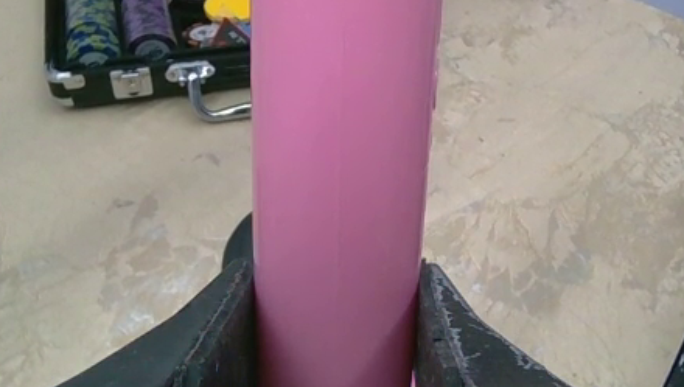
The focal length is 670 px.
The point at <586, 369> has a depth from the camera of 39.8 cm.
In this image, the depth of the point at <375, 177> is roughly 11.0 cm.
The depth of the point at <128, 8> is 54.4 cm.
